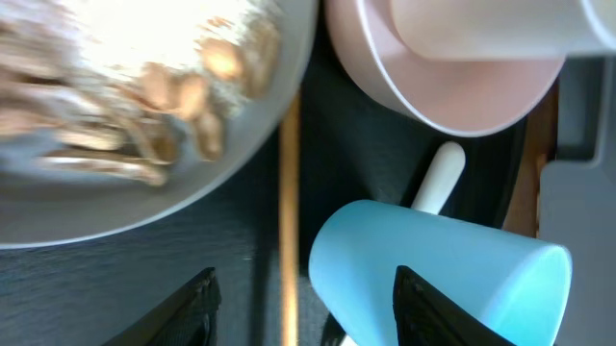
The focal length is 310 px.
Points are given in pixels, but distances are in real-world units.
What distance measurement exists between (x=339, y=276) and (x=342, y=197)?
4.7cm

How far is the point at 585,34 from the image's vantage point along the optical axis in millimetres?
90

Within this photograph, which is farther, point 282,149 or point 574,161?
point 574,161

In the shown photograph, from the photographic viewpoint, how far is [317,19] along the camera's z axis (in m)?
0.149

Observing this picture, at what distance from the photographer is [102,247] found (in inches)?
5.09

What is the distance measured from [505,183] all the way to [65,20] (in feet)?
0.771

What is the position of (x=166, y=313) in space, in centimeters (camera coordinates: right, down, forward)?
(-3.0, 3.0, 6.6)

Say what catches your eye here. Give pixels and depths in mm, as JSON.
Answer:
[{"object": "tray", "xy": [308, 312], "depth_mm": 173}, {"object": "blue cup", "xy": [433, 269], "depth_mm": 102}, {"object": "wooden chopstick", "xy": [287, 211], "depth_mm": 147}]

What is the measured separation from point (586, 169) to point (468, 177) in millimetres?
84

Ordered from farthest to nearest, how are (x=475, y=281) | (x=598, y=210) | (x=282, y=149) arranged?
(x=598, y=210) → (x=282, y=149) → (x=475, y=281)

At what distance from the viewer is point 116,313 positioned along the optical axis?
0.136 meters

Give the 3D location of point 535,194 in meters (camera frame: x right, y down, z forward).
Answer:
(0.177, 0.016, 0.241)

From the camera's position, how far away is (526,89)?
0.146 metres

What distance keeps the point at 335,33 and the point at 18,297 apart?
0.547ft

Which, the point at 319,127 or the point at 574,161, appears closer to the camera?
the point at 319,127

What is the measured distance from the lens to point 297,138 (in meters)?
0.154

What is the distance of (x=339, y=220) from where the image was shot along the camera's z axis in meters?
0.156

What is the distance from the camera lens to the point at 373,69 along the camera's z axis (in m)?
0.116
